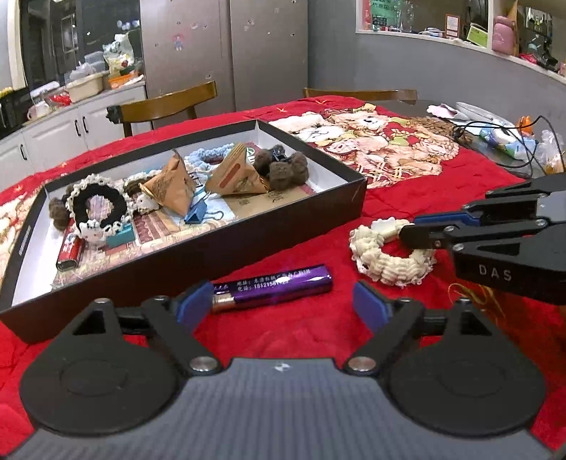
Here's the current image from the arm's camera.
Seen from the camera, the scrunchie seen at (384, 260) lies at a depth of 174 millimeters.
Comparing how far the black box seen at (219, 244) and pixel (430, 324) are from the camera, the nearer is pixel (430, 324).
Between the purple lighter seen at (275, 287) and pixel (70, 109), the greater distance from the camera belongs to pixel (70, 109).
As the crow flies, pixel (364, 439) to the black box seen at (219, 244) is 149 millimeters.
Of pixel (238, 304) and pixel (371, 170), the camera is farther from pixel (371, 170).
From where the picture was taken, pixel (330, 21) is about 1134 millimeters away.
